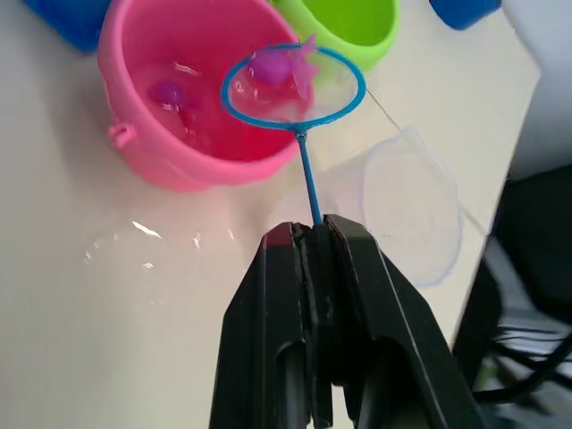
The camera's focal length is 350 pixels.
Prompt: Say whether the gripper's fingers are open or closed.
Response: Closed, around a handle

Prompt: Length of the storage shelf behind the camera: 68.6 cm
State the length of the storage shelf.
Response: 68.6 cm

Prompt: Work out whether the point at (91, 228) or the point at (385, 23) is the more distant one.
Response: point at (385, 23)

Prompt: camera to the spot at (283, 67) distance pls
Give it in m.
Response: 0.193

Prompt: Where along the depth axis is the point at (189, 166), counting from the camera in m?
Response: 0.179

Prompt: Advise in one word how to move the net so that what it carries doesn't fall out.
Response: Slowly

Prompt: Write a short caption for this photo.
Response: Scooping a purple toy with a blue net

